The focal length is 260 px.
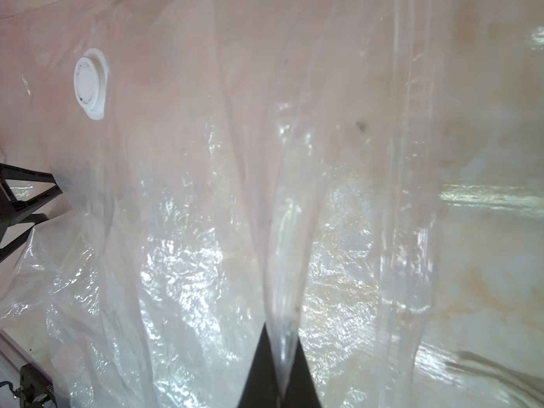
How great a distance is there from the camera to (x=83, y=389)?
0.36m

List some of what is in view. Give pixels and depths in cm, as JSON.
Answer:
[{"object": "zip strip", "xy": [412, 80], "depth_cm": 15.7}]

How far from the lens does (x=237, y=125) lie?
0.22m

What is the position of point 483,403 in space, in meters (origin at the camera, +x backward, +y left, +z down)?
(-0.154, -0.120, 0.105)

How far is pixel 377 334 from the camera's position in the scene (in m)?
0.18

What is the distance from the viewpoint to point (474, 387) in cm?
15.6

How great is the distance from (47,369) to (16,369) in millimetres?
122

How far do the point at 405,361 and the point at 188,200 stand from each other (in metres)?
0.20

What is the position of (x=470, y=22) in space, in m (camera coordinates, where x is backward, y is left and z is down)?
(-0.141, -0.112, -0.096)

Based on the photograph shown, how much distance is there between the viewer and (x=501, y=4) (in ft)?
0.44

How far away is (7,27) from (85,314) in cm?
45.6

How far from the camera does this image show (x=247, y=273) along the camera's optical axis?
0.22m

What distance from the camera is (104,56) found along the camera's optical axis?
0.30 metres

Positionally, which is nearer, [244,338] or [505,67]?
[505,67]

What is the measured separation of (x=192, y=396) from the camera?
26.4cm

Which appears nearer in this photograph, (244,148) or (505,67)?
(505,67)

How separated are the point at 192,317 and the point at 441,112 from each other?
254mm

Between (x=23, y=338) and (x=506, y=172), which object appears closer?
(x=506, y=172)
